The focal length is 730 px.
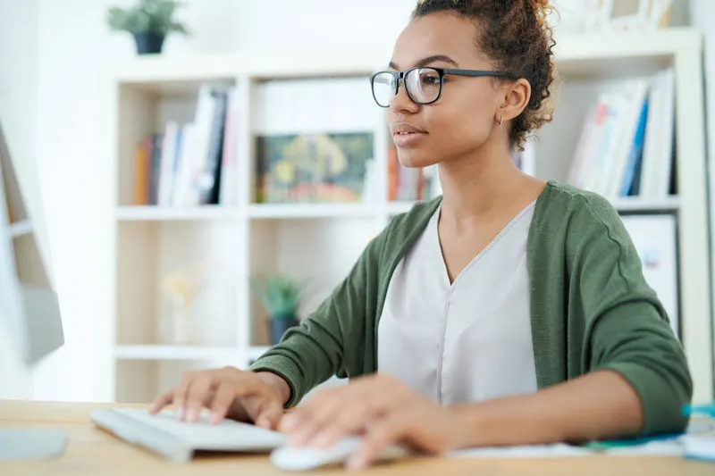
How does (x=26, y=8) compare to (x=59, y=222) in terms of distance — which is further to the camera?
(x=59, y=222)

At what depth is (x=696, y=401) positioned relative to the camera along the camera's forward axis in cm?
205

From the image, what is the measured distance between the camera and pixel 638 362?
782mm

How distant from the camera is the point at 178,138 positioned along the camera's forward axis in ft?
8.22

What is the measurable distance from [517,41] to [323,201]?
49.2 inches

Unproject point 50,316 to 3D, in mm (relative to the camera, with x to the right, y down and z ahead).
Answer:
(-302, 77, 722)

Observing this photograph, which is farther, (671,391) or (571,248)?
(571,248)

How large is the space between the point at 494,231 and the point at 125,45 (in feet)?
6.81

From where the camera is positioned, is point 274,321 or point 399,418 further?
point 274,321

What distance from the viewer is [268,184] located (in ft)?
8.04

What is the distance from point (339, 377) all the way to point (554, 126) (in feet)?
4.86

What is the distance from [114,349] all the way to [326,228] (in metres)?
0.83

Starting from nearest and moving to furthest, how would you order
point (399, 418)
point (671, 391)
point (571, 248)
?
point (399, 418) → point (671, 391) → point (571, 248)

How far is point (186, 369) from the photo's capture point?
108 inches

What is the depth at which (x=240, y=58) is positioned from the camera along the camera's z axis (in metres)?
2.40

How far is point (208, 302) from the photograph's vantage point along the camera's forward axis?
2.70 meters

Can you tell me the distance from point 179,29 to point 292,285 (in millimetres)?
950

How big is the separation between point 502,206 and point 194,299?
1.72 m

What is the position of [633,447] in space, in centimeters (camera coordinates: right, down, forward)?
(26, 20, 70)

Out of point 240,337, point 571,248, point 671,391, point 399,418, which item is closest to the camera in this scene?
point 399,418

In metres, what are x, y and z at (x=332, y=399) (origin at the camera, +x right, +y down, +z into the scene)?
(-0.02, 0.15, 0.66)

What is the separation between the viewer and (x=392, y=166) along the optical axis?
236 cm

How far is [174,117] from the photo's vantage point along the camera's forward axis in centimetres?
274
